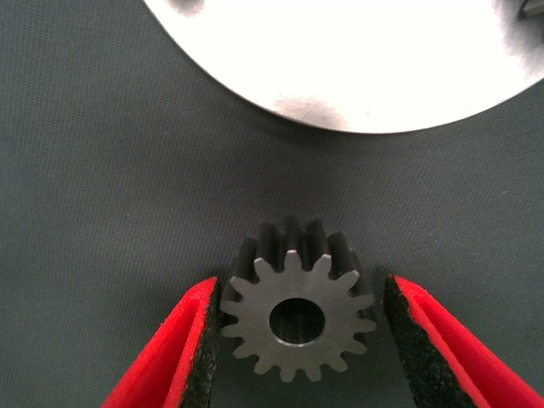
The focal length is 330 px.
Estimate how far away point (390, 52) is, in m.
0.084
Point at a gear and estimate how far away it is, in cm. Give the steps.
Position in the image: (301, 314)
Endpoints: (292, 218), (300, 369)
Size in the image = √((300 − 292)² + (369 − 218)²) = 151 px
Physical size ≈ 4.4 cm
Distance from the camera = focal length × physical size / size in the image = 330 × 4.4 / 151 = 9.6 cm
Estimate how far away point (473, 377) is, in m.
0.066
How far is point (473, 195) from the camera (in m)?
0.102
